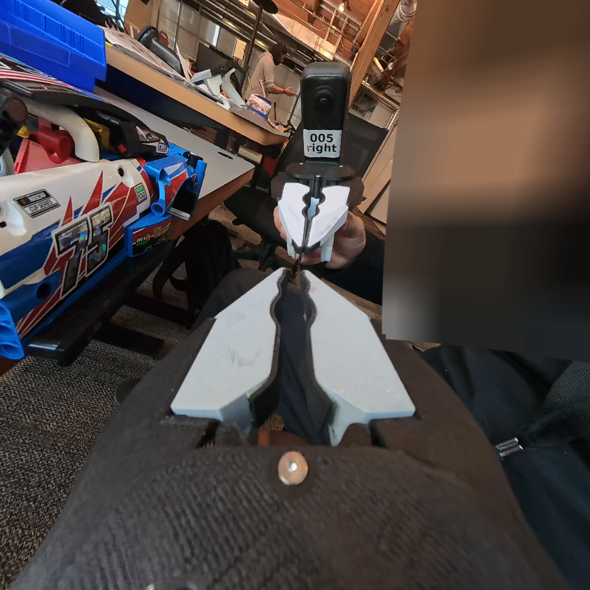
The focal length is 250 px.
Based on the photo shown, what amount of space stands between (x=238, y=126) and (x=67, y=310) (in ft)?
2.12

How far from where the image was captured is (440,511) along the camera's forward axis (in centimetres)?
4.4

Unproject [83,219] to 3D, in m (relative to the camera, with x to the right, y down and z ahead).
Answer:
(-0.077, -0.027, 0.090)

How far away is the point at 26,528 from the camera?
468mm

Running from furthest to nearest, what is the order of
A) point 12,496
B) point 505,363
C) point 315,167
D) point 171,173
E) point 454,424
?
point 12,496 > point 315,167 > point 505,363 > point 171,173 > point 454,424

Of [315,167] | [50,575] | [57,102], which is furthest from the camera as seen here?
[315,167]

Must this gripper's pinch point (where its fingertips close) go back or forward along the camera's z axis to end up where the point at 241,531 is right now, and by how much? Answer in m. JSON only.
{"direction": "back", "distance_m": 0.110}

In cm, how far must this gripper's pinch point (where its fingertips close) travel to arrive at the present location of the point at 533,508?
21.6

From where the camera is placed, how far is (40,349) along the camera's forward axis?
7.9 centimetres

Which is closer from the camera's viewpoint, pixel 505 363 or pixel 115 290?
pixel 115 290

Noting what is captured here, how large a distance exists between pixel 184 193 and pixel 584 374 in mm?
319

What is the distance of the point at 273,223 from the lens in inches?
44.48

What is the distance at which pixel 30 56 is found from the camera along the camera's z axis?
382 millimetres

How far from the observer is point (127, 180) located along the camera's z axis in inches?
4.73

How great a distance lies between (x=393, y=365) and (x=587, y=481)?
7.47 inches

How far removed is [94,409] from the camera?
66.0cm

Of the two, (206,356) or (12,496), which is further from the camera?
(12,496)

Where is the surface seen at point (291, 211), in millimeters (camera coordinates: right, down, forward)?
(-3, -67, 200)

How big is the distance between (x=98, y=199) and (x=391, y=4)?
434.4cm

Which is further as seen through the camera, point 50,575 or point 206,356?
point 206,356

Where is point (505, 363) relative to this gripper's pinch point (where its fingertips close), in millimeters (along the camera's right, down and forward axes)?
(191, 77, 72)

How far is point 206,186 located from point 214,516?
1.119 ft

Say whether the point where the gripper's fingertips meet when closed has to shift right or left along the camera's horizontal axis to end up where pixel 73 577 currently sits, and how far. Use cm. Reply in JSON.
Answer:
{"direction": "left", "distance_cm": 3.3}

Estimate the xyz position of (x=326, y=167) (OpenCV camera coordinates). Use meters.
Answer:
(0.034, -0.137, 0.267)

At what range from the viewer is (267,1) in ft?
9.90

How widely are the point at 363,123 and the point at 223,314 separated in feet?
4.97

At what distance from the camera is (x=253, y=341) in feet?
0.28
